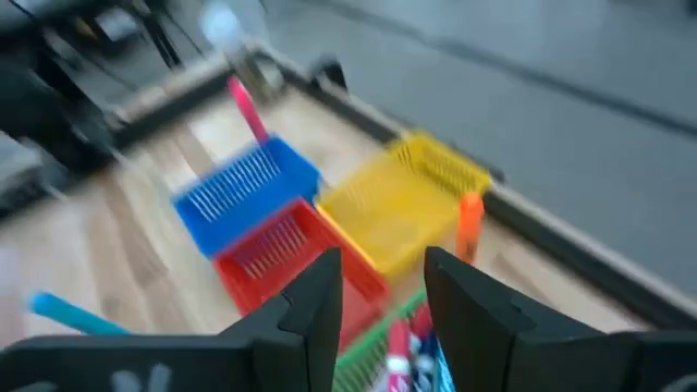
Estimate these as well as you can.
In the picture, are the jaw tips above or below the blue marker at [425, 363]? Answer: Above
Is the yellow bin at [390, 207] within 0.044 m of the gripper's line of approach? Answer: No
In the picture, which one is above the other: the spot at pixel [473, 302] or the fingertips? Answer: The fingertips
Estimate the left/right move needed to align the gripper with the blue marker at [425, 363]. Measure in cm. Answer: right 4.9
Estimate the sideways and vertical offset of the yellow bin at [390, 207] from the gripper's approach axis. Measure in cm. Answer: right 3.7, then down 10.3
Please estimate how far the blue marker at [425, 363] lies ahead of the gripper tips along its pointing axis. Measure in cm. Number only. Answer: 11.9
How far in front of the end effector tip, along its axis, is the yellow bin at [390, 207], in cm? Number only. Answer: 29.4
